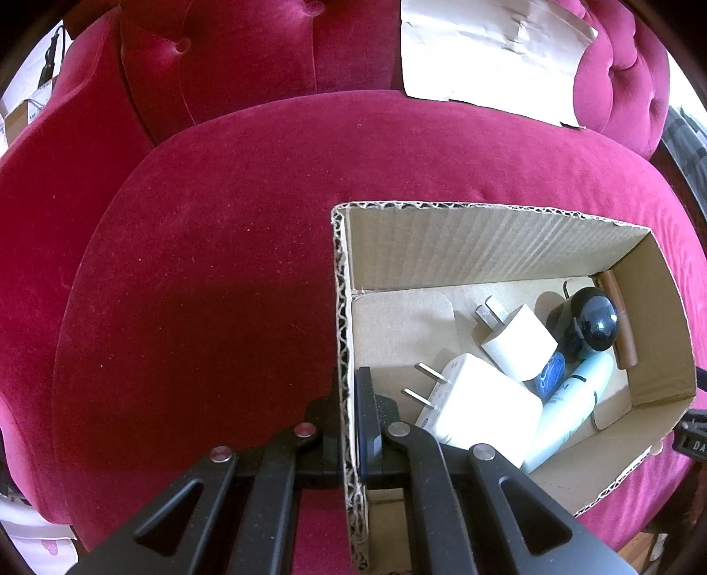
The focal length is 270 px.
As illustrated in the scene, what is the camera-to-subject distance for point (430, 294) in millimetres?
141

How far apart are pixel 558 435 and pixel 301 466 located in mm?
117

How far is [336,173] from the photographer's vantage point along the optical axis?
188 mm

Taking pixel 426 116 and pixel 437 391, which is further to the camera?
pixel 426 116

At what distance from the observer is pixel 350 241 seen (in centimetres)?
10.3

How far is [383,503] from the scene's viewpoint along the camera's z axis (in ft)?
0.344

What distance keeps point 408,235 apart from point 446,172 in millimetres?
126

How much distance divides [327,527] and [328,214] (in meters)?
0.183

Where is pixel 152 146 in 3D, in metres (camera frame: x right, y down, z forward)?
(-0.312, -0.252, 0.290)

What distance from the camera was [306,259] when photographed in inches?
6.16

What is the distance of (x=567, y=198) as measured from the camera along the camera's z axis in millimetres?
176

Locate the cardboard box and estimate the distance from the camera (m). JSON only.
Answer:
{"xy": [486, 247], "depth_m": 0.109}

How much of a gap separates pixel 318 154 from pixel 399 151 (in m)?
0.067

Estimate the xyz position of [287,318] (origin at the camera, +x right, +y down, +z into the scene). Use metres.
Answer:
(-0.033, 0.007, 0.142)

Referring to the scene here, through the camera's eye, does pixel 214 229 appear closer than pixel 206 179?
Yes

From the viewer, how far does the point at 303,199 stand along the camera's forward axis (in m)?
0.178

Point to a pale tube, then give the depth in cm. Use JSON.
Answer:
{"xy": [570, 406], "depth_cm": 9.3}

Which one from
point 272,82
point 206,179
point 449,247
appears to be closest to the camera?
point 449,247

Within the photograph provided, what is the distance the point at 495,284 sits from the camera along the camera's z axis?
5.59 inches

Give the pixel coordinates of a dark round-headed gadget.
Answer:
[587,322]
